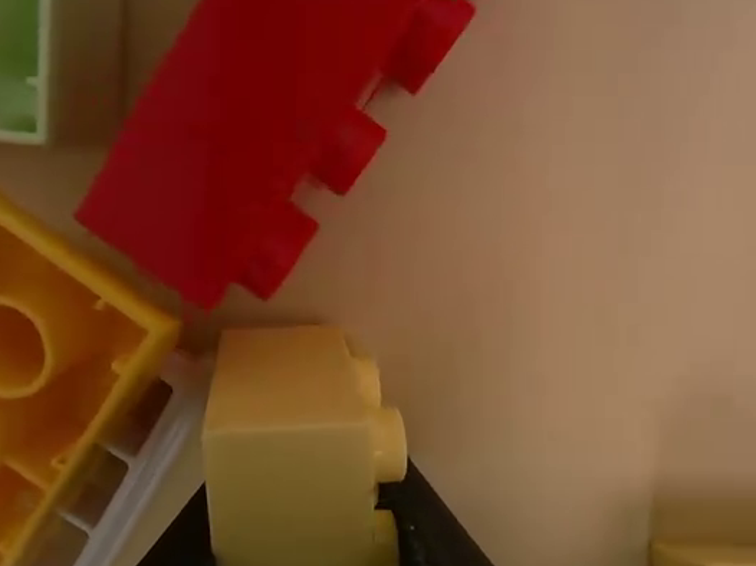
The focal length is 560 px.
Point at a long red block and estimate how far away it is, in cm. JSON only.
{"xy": [246, 111], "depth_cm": 6.1}
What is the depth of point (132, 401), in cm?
8.2
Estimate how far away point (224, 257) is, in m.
0.07
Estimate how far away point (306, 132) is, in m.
0.06
